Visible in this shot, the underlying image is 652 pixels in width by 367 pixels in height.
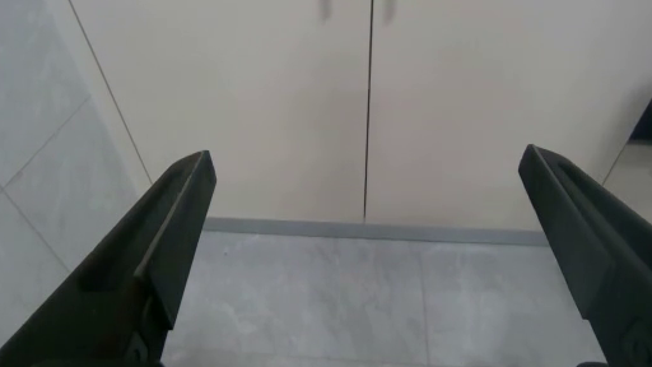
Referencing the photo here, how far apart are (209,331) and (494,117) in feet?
2.023

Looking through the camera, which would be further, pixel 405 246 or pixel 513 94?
pixel 405 246

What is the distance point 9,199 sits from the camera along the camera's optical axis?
1.670 ft

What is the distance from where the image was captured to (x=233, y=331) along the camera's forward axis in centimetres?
76.9

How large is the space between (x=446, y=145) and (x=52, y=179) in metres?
0.572

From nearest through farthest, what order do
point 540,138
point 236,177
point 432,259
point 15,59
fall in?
point 15,59 → point 540,138 → point 236,177 → point 432,259

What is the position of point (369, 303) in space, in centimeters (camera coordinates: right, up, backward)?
(8.6, -23.2, -79.7)

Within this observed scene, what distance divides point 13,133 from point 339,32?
1.378 feet

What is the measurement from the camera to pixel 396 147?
0.663 metres

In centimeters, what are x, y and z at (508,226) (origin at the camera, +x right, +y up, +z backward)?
(34.4, -8.0, -76.6)

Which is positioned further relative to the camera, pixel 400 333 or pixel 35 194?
pixel 400 333

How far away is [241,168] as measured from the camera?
0.725 meters

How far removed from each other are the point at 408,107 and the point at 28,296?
57.2 centimetres

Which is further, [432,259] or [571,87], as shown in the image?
[432,259]

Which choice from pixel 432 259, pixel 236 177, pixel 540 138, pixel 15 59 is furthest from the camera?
pixel 432 259

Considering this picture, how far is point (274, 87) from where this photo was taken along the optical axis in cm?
60.5

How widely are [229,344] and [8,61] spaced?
54.3cm

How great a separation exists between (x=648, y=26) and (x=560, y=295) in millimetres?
512

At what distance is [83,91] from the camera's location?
625mm

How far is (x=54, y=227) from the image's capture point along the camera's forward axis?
583mm

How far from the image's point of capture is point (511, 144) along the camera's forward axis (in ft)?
2.084

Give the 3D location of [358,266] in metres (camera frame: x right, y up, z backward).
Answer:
(0.069, -0.173, -0.860)

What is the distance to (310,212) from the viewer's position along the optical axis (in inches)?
31.01
